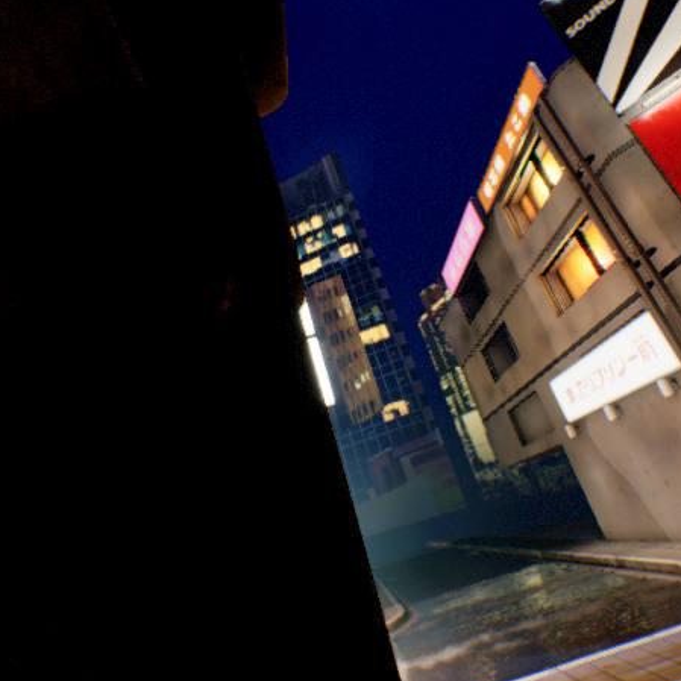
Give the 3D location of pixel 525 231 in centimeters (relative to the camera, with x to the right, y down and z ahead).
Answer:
(662, -398, 1737)

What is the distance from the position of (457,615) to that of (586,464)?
7.03 metres

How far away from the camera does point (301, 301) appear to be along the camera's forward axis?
16.7 feet

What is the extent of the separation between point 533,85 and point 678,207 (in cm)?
547

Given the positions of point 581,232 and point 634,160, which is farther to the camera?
point 581,232

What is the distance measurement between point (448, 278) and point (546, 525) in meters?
14.4

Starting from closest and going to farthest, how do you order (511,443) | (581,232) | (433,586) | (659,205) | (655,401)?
(659,205), (655,401), (581,232), (433,586), (511,443)

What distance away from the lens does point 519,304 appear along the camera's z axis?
18380 mm

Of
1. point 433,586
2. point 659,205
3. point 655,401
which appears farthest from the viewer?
point 433,586

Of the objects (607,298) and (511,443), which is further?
(511,443)

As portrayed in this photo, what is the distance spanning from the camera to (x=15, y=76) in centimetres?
371

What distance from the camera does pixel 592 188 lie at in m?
12.1

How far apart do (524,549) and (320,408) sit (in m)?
20.0

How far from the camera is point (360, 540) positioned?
342 cm

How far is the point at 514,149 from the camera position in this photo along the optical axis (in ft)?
50.2

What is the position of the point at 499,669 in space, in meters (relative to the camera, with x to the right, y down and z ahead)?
(2.65, 5.45, 8.63)

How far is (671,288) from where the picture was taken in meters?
11.2

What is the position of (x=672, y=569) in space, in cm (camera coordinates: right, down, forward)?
(735, 501, 1142)

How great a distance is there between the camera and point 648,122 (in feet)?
36.5

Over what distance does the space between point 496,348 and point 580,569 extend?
1090 cm

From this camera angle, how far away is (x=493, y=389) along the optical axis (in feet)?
76.5

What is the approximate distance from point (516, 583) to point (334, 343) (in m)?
31.6
